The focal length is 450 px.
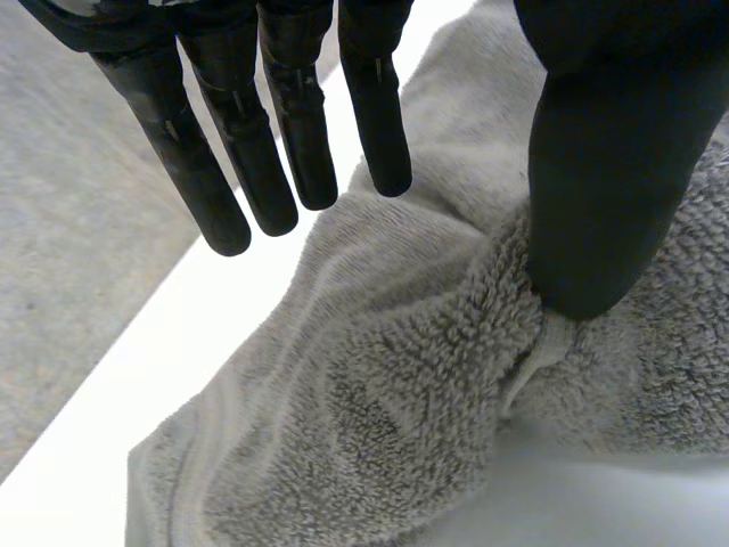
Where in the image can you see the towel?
[400, 377]

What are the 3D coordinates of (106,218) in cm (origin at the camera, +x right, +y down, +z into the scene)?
(-32.4, -7.4, 55.5)

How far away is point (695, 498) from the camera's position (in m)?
0.12

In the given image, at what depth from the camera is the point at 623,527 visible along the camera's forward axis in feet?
0.41

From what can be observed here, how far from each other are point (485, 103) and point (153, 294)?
0.48 m

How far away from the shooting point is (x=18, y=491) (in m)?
0.45

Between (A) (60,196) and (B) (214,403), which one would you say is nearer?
(B) (214,403)

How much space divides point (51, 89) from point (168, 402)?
0.41m

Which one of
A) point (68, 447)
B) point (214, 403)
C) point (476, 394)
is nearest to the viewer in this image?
point (476, 394)

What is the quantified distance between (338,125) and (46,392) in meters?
0.47

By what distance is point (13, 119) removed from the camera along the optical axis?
491 mm

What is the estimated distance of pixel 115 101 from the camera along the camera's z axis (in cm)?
55.0

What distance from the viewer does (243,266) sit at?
1.420 feet

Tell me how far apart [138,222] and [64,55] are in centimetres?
20.5

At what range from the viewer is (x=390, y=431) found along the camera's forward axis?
0.13 metres

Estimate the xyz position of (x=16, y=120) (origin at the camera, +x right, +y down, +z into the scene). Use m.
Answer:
(-0.388, -0.175, 0.493)

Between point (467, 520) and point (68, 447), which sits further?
point (68, 447)

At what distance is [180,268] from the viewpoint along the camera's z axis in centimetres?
58.3
